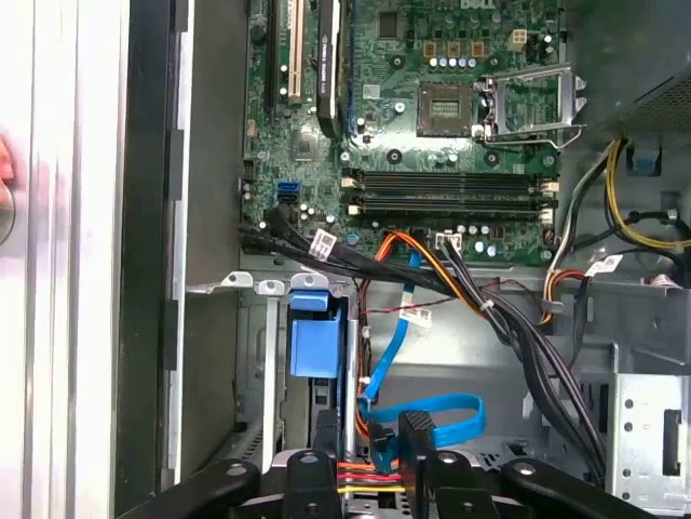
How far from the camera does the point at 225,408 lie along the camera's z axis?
31.7 cm

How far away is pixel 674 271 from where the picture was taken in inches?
12.48

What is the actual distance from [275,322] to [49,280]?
285 mm

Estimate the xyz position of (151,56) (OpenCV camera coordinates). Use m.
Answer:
(-0.084, -0.091, 0.186)

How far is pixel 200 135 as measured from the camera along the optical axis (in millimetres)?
223

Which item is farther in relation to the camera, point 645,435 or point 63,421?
point 63,421

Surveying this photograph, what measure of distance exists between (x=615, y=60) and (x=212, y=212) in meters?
0.264

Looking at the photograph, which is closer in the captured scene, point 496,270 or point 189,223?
point 189,223

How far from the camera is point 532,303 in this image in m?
0.332

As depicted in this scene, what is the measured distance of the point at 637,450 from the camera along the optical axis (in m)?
0.182

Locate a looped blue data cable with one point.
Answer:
(460, 401)

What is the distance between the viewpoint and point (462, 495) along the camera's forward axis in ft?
0.309

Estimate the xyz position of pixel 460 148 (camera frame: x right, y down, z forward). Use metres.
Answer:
(0.091, -0.090, 0.331)

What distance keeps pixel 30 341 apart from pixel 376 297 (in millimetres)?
307

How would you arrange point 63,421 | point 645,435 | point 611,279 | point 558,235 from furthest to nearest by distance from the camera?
point 63,421, point 558,235, point 611,279, point 645,435

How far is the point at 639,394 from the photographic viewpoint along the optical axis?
182mm

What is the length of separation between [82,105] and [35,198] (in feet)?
0.303

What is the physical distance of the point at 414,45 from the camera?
334mm
